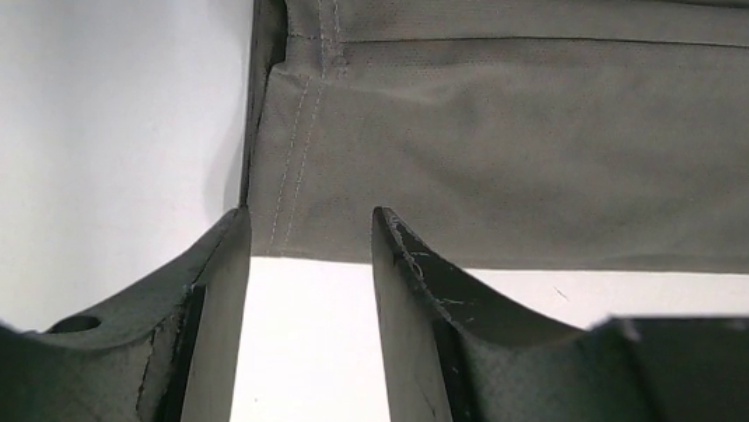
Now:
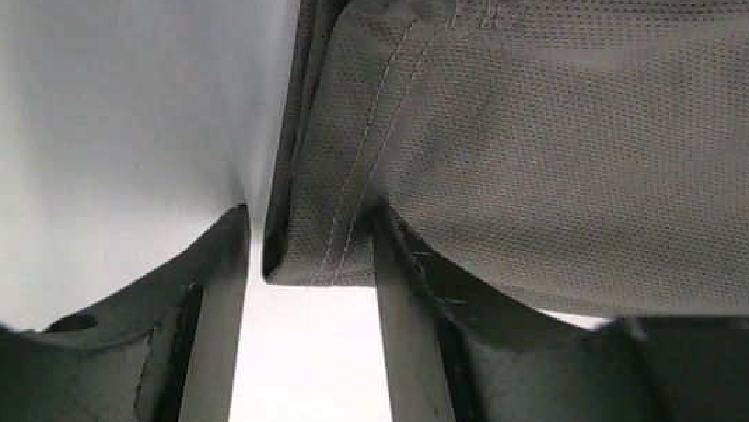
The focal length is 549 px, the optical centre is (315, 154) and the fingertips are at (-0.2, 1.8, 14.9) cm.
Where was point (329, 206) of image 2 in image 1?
[275, 193]
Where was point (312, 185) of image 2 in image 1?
[264, 180]
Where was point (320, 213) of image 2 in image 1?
[270, 197]
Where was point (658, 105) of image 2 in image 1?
[460, 119]
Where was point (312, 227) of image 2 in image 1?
[264, 207]
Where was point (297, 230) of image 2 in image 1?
[259, 210]
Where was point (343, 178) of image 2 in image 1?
[282, 173]
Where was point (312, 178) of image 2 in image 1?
[263, 176]
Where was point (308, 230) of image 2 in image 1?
[266, 209]
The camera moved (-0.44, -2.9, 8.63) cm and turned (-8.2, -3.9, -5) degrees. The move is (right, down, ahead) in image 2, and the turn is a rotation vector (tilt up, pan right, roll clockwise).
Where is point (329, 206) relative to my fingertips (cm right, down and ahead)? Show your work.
Match in image 1: (275, 193)
Lens distortion: small
With the camera's turn undone = (275, 193) rotated by (8.2, 3.9, 5) degrees = (313, 112)
Parallax in y = 112 − 206 = -94 px
Pixels from centre = 112 − 154 = -42 px
Depth = (focal length × move down − pixels from centre × move ahead) / parallax = (549 × (-2.9) − (-42) × 8.63) / (-94) = (-1592.1 − (-362.46)) / (-94) = -1229.64 / (-94) = 13.1 cm
Right of the camera = (x − centre x) × depth / focal length = (329 − 315) × 13.1 / 549 = 0.3 cm
Down from the camera = (y − centre y) × depth / focal length = (206 − 154) × 13.1 / 549 = 1.2 cm
Offset = (right, down, depth) − fingertips = (0.3, 1.2, 13.1) − (-0.2, 1.8, 14.9) = (0.5, -0.6, -1.8) cm
Between the fingers? maybe
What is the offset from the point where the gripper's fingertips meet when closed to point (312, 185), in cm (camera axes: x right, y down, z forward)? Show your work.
Match in image 1: (264, 180)
Lens distortion: small
With the camera's turn undone = (264, 180) rotated by (8.2, 3.9, 5) degrees = (303, 98)
Parallax in y = 98 − 185 = -87 px
Pixels from centre = 98 − 154 = -56 px
Depth = (focal length × move down − pixels from centre × move ahead) / parallax = (549 × (-2.9) − (-56) × 8.63) / (-87) = (-1592.1 − (-483.28)) / (-87) = -1108.82 / (-87) = 12.7 cm
Right of the camera = (x − centre x) × depth / focal length = (312 − 315) × 12.7 / 549 = -0.1 cm
Down from the camera = (y − centre y) × depth / focal length = (185 − 154) × 12.7 / 549 = 0.7 cm
Offset = (right, down, depth) − fingertips = (-0.1, 0.7, 12.7) − (-0.2, 1.8, 14.9) = (0.1, -1.1, -2.2) cm
Between the fingers? no
